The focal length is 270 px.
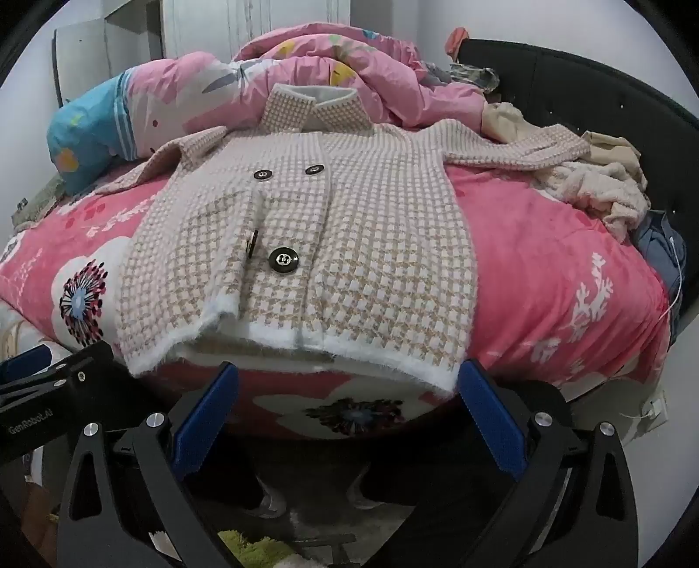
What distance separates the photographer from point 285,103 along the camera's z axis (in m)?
0.50

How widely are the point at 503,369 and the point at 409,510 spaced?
588mm

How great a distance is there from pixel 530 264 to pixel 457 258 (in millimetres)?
109

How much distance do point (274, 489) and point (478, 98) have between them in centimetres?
124.8

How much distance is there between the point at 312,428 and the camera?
0.42 metres

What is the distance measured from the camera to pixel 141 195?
0.40 meters

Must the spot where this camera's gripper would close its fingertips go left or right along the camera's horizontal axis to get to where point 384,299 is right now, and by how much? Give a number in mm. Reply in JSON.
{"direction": "right", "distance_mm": 34}

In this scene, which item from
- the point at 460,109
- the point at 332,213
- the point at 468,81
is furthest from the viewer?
the point at 468,81

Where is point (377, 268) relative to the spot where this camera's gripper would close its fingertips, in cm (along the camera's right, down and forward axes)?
(2.8, -5.9, 13.1)

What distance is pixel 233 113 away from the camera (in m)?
0.51

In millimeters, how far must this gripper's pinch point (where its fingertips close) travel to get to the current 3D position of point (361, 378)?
158

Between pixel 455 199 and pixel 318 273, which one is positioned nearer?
pixel 318 273

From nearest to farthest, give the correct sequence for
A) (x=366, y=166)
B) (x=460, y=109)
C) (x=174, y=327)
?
(x=174, y=327), (x=366, y=166), (x=460, y=109)

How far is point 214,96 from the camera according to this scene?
46.1 cm

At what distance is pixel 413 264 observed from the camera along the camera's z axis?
264 mm

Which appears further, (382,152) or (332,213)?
(382,152)

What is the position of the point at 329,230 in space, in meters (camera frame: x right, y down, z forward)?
(-0.019, -0.067, 0.291)

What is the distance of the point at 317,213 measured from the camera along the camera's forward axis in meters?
0.30

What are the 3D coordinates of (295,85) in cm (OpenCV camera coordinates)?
(-11.8, -46.8, 48.1)

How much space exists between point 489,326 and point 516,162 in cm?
38.7

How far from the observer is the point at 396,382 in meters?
0.29

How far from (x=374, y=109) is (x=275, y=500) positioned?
1023mm

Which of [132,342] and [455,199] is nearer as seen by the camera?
[132,342]

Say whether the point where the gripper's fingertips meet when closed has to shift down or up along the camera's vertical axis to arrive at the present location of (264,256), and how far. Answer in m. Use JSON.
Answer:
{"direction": "up", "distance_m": 0.072}

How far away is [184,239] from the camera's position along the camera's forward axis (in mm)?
278

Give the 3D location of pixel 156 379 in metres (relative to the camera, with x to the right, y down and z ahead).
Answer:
(-0.272, 0.125, 0.304)

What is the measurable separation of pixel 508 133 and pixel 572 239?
408 millimetres
